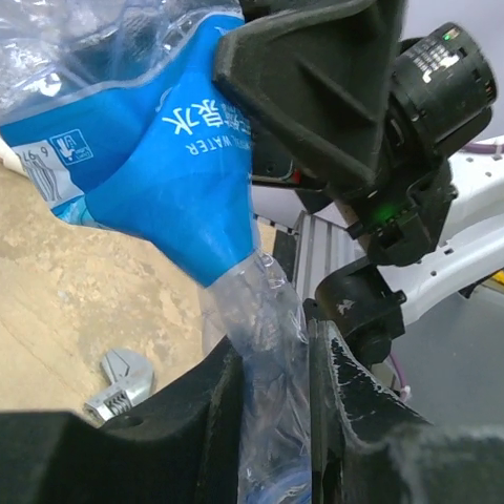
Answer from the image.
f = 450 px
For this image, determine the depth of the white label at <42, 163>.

10.1 centimeters

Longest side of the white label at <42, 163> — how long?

1.4 centimeters

